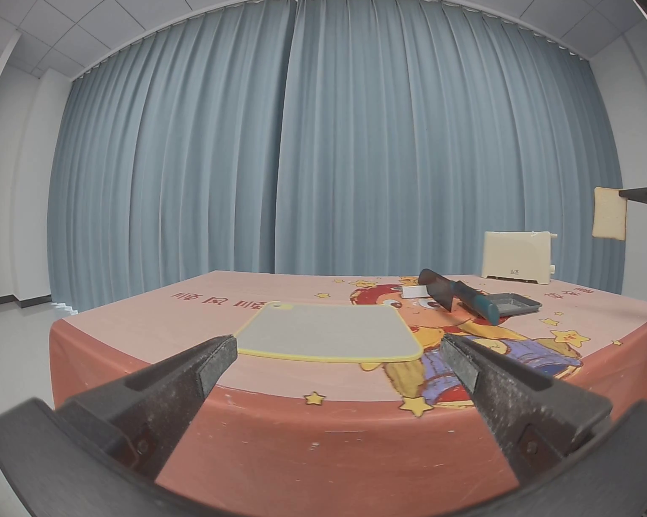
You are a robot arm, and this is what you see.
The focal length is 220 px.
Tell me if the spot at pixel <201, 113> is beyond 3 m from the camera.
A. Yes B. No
B
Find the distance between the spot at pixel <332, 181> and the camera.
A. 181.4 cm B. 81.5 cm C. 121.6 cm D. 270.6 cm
C
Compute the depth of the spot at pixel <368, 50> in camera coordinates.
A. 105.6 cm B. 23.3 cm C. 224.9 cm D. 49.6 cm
A
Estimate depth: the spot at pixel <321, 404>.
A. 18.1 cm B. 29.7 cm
A
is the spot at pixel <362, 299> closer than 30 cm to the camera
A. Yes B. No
B
